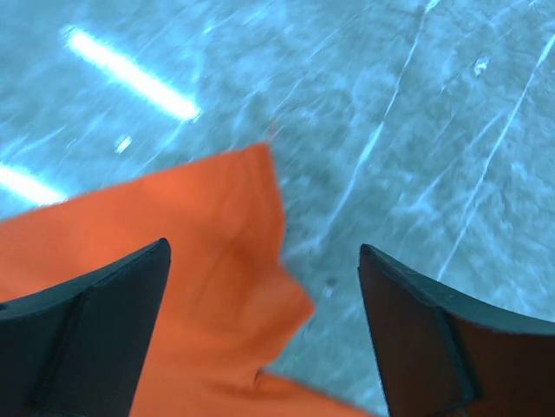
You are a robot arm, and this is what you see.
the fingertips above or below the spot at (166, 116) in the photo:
below
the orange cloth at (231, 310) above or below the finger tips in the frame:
below
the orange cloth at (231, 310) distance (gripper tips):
0.115 metres
